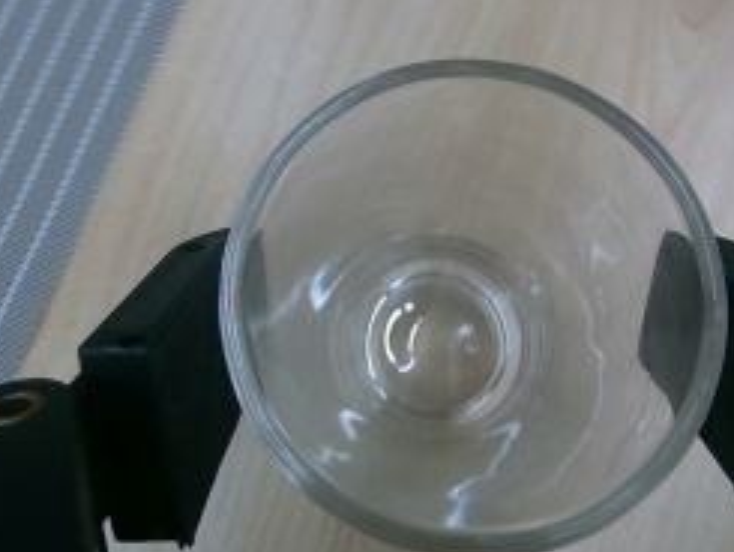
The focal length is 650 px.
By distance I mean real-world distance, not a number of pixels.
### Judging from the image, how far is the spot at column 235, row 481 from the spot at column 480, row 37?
166 mm

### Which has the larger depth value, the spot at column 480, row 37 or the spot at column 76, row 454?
The spot at column 480, row 37

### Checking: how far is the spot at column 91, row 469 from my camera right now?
67 mm

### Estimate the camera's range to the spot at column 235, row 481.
203 mm

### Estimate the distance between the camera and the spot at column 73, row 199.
225 mm

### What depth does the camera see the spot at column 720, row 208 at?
200 mm

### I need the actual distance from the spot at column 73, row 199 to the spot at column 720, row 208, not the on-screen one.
214 mm

